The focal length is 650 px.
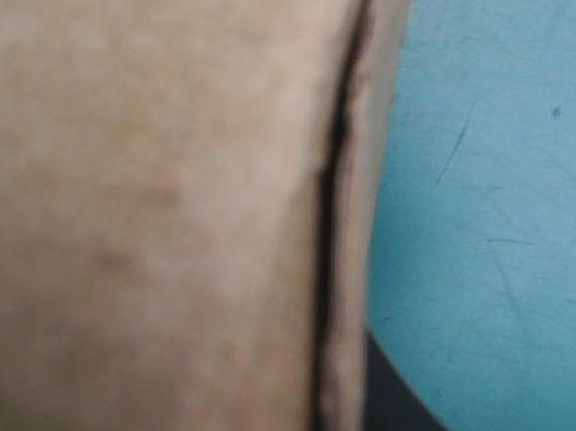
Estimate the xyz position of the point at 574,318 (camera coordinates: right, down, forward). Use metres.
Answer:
(0.113, 0.041, 0.260)

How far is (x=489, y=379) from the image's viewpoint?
0.874 feet

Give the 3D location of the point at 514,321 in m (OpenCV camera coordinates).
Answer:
(0.090, 0.042, 0.262)

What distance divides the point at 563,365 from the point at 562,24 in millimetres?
134

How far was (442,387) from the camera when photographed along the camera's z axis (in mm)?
269

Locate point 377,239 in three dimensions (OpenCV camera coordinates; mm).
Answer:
(36, 10, 265)

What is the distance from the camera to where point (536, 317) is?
0.261 meters

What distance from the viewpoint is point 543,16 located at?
24.9 centimetres

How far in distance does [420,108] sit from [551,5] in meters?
0.063

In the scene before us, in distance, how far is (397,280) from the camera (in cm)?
26.6

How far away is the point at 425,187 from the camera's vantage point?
261 mm

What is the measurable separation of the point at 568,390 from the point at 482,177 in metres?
0.092

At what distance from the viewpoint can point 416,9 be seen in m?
0.254

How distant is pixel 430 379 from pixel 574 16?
0.504 ft

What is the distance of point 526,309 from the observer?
0.261 metres

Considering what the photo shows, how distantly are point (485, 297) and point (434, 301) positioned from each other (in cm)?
2.0

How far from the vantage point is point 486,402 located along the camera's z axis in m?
0.268

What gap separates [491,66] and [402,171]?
0.053 meters
